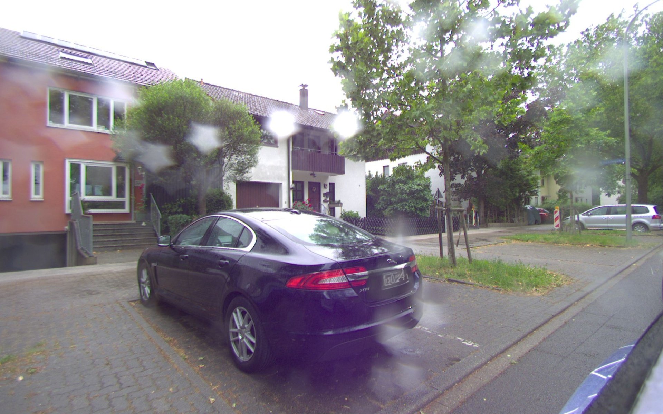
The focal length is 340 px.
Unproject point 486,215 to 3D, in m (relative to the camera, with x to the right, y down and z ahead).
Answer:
(11.30, 0.84, 24.27)

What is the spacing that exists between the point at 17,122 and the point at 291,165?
10.8m

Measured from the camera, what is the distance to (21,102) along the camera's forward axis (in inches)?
502

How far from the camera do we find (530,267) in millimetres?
7357

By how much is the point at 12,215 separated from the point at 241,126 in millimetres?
9041

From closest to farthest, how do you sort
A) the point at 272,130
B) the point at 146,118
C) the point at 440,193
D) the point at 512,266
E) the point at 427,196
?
the point at 512,266 < the point at 146,118 < the point at 272,130 < the point at 427,196 < the point at 440,193

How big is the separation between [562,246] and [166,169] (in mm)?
14390

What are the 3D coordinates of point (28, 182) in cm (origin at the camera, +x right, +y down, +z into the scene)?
(-1117, -74, 1283)

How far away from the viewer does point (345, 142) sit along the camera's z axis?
311 inches

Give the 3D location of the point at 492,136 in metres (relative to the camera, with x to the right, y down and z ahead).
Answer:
(9.77, -3.79, 20.18)

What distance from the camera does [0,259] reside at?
493 inches

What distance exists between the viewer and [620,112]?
74.5 feet

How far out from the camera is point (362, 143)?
27.1 feet

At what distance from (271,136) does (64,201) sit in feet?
31.5

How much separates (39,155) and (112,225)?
166 inches

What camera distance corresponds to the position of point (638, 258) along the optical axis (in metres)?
9.56

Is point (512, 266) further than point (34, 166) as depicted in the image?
No

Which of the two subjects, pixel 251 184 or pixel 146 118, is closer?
pixel 146 118

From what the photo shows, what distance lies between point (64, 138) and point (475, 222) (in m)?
23.3

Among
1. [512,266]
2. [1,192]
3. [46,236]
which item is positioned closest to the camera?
[512,266]

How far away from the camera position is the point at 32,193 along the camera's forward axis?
42.5 feet

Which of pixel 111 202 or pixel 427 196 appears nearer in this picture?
pixel 111 202

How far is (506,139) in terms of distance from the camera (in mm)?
21574
